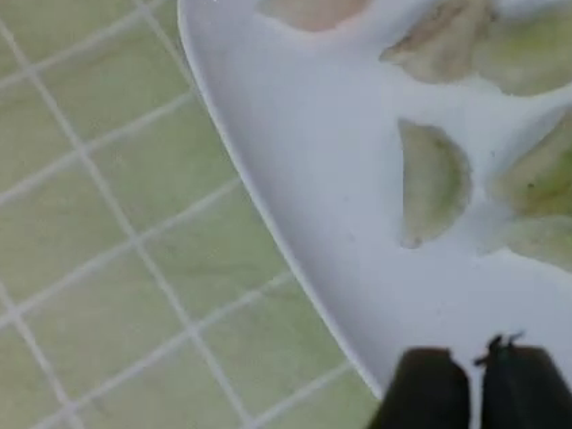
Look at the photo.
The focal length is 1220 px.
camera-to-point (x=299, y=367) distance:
44 cm
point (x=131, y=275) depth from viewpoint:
45 cm
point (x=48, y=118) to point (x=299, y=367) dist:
13 cm
